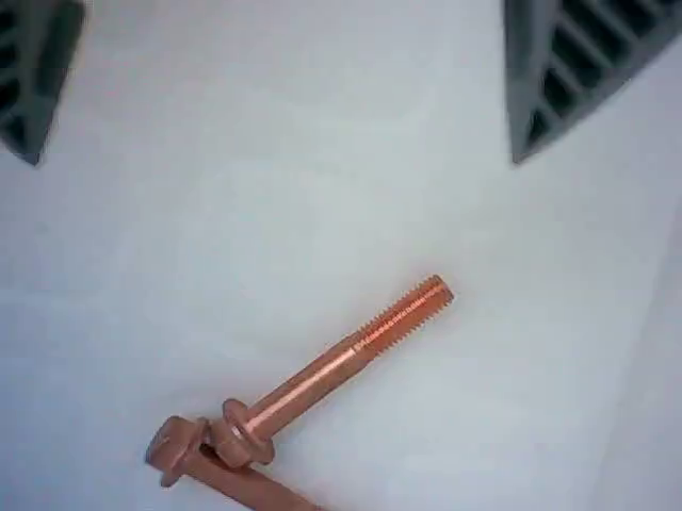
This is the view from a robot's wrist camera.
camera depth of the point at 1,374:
19.0 centimeters
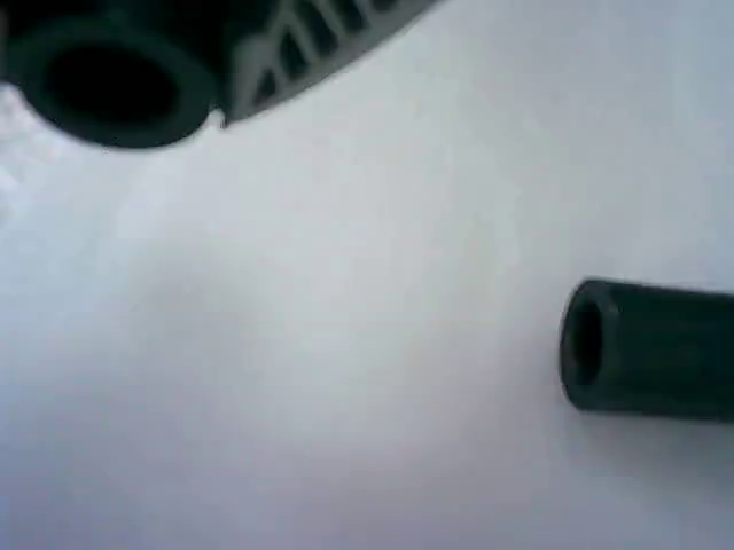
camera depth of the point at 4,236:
17.1 centimeters
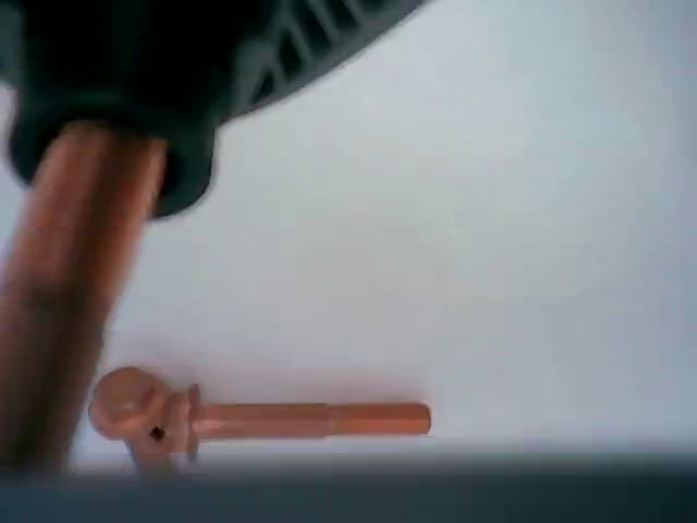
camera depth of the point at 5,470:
6.0 centimeters
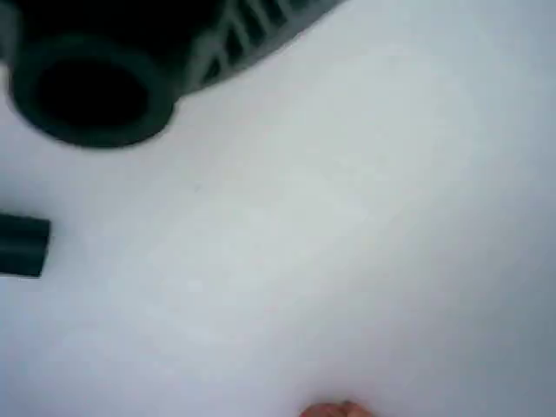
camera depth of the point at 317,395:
19.6 centimeters
